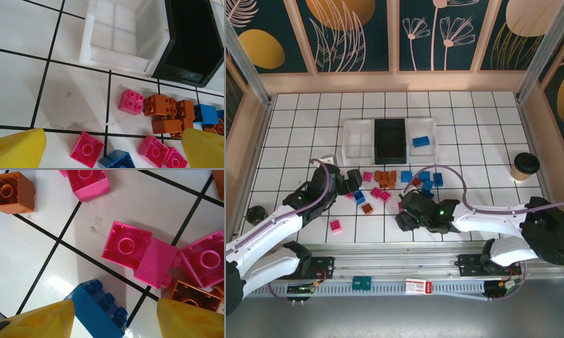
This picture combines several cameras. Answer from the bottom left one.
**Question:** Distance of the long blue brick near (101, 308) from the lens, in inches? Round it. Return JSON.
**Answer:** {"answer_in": 4}

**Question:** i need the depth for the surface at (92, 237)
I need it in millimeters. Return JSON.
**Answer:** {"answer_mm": 136}

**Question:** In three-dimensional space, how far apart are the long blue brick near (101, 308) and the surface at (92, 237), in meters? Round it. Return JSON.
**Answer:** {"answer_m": 0.07}

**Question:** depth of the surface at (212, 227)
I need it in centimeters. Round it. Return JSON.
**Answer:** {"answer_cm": 12}

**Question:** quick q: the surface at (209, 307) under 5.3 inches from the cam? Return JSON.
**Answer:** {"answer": true}

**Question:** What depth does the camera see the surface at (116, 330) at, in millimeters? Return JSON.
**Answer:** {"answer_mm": 98}

